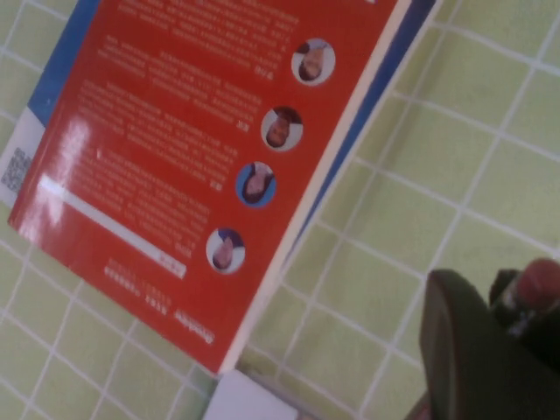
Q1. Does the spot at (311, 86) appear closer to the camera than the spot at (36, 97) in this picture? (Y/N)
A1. Y

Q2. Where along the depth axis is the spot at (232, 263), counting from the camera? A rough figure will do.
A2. about 0.28 m

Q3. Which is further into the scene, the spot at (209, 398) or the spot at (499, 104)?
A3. the spot at (209, 398)

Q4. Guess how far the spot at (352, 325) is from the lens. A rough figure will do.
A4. about 0.29 m

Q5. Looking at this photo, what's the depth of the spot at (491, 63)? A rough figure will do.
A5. about 0.27 m

